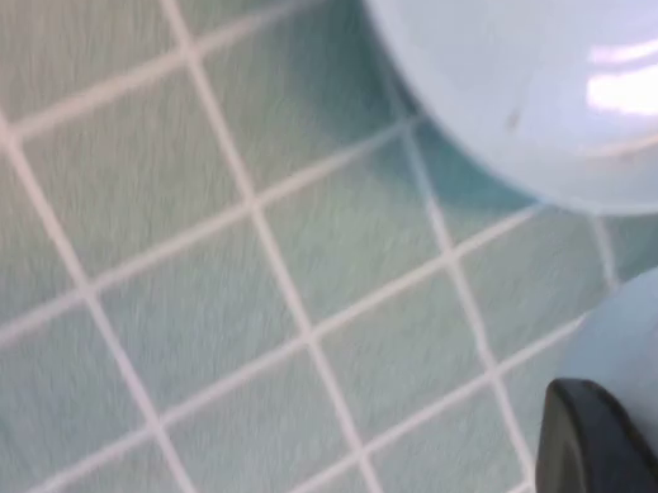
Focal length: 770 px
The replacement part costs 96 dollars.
[request] Which is nearest the camera out of point (289, 98) and point (580, 251)?
[reply] point (289, 98)
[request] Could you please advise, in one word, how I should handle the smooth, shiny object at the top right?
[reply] Gently
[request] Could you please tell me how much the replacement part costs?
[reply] 96 dollars
[request] the depth at the point located at (550, 47), in centimetres?
[reply] 22.1 centimeters
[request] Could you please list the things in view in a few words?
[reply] Gridded surface, shiny rounded white object, pale object, dark tip
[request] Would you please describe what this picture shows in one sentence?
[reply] A close-up view shows a pale green surface with a grid of light lines, a shiny whitish rounded object at the top right, and a pale object beside a dark tip at the lower right.
[request] So how far away from us is point (71, 110) in this picture, in centimetres?
[reply] 18.4 centimeters
